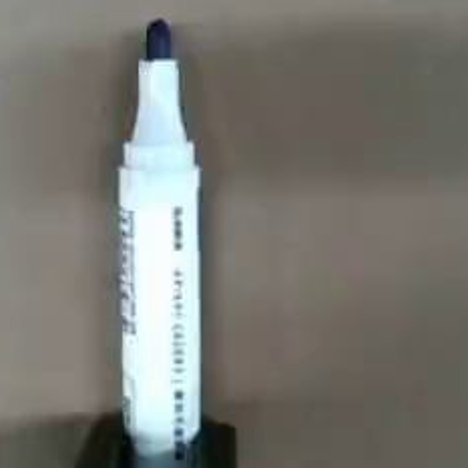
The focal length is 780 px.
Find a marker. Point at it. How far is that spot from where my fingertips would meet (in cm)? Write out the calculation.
Where the fingertips would meet: at (165, 467), depth ≈ 15.6 cm
Marker: at (159, 173), depth ≈ 13.5 cm
Forward = object depth - fingertip depth = 13.5 - 15.6 = -2.1 cm
Right of the fingertips ≈ 0.0 cm
Down from the fingertips ≈ -5.8 cm
Distance = sqrt(forward^2 + right^2 + down^2) = sqrt((-2.1)^2 + 0.0^2 + (-5.8)^2) = 6.2 cm
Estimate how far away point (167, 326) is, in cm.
13.9
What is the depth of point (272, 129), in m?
0.15
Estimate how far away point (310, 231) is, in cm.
15.0
